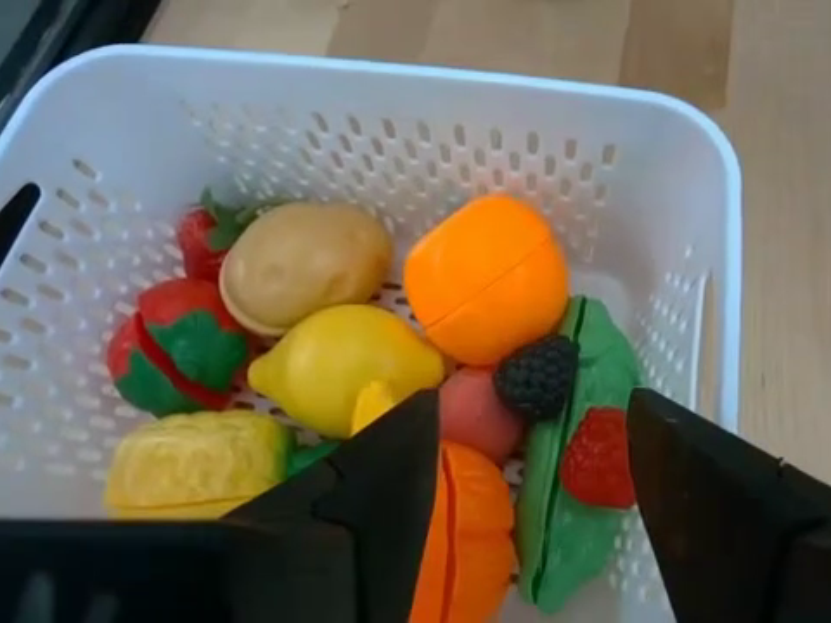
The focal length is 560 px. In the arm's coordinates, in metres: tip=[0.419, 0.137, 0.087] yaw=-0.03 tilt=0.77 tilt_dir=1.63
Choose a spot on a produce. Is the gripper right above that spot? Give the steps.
Produce: pixel (360, 362)
Where the gripper would land: (538, 460)
Offset right in the image ~ -0.051 m
Offset up in the image ~ 0.027 m
Image right, in the arm's axes = (cos(yaw), sin(yaw)) = (cos(-0.03), sin(-0.03)) = (1.000, -0.030)
Image up, in the arm's axes = (-sin(yaw), cos(yaw)) = (0.030, 1.000)
Move = offset right * image right + offset up * image up = -0.051 * (1.000, -0.030) + 0.027 * (0.030, 1.000) = (-0.050, 0.029) m
Target = tip + move = (0.419, 0.137) + (-0.050, 0.029) = (0.369, 0.166) m
Distance to move = sqrt((-0.050)**2 + 0.029**2) = 0.058 m
Lined up (within 0.02 m)? 0.058 >= 0.02, so no
